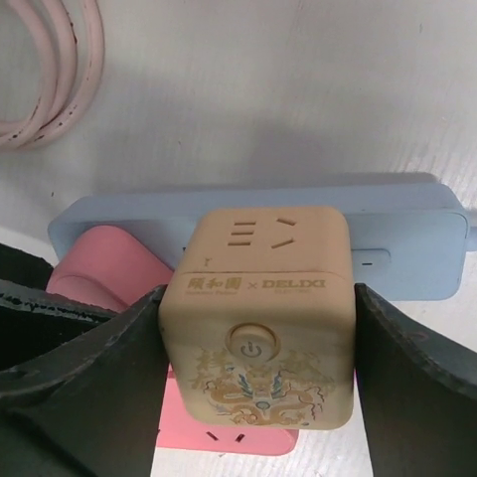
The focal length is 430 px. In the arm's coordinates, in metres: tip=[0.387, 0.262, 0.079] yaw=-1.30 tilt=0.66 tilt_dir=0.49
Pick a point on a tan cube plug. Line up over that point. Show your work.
Tan cube plug: at (256, 328)
Where the gripper would land: (261, 293)
Error right in the picture ≈ 0.005 m
Error up in the picture ≈ 0.004 m
Picture right, in the arm's axes = (cos(yaw), sin(yaw)) = (cos(-1.30), sin(-1.30)) = (0.267, -0.964)
Picture up, in the arm's axes = (-sin(yaw), cos(yaw)) = (0.964, 0.267)
Move = error right × picture right + error up × picture up = 0.005 × (0.267, -0.964) + 0.004 × (0.964, 0.267) = (0.005, -0.004) m
Goal = tip + move = (0.387, 0.262) + (0.005, -0.004) = (0.392, 0.258) m
Distance to move = √(0.005² + (-0.004)²) = 0.006 m
Lined up already (within 0.02 m)? 0.006 < 0.02, so yes
